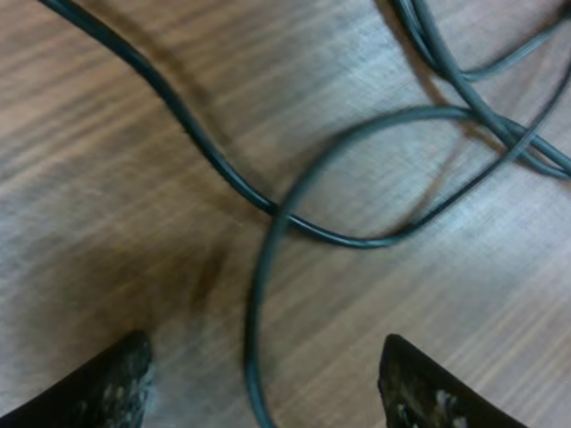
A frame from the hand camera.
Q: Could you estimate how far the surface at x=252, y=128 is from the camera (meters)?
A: Close to 0.10 m.
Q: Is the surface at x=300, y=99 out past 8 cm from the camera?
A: Yes.
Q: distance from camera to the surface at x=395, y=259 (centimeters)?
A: About 13 cm from the camera.
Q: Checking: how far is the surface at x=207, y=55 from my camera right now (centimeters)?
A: Maybe 10 cm.
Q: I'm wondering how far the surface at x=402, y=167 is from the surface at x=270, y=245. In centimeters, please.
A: Just about 5 cm.
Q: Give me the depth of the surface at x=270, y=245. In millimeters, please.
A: I'd say 110 mm.
